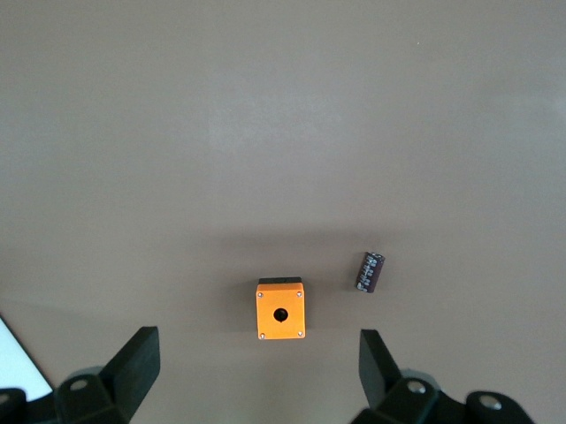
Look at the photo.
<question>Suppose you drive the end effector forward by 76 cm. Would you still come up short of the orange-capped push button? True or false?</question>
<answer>False.</answer>
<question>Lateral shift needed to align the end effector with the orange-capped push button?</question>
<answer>Right 0.6 cm.</answer>
